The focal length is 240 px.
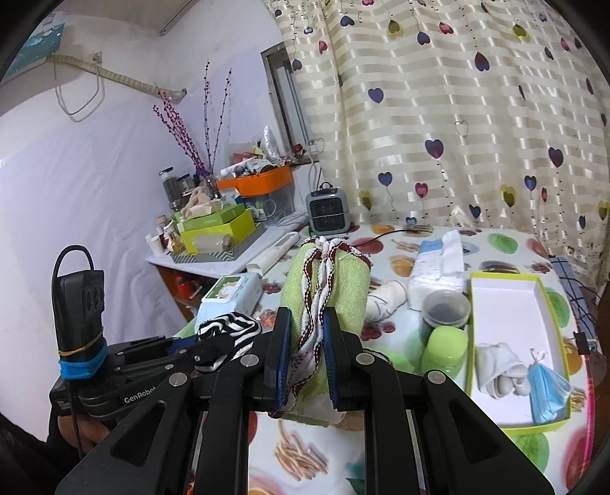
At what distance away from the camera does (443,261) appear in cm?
31.5

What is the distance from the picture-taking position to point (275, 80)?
2.522 ft

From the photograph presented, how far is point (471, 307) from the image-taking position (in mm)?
283

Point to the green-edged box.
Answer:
(511, 301)

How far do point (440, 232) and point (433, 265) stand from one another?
0.284m

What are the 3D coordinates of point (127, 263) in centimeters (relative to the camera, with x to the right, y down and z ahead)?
(-86.7, 4.0, 91.6)

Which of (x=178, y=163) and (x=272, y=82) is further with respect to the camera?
(x=178, y=163)

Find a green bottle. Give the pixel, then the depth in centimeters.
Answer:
(446,348), 20.6 centimeters

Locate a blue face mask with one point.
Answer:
(547, 392)

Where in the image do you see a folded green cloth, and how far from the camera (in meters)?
(343, 282), 0.123 meters

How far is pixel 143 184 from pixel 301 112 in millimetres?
825

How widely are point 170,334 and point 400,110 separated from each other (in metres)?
1.463

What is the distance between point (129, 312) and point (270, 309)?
96.5cm

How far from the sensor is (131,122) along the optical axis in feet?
2.613

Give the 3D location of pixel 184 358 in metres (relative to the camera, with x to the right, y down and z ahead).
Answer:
(-0.092, 0.080, 0.152)

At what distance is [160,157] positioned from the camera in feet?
3.186

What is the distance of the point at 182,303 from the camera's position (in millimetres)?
1141

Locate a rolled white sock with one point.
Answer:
(496, 369)

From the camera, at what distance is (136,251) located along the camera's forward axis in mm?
953

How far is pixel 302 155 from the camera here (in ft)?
2.982

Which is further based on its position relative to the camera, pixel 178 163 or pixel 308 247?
pixel 178 163

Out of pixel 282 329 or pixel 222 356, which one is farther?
pixel 222 356
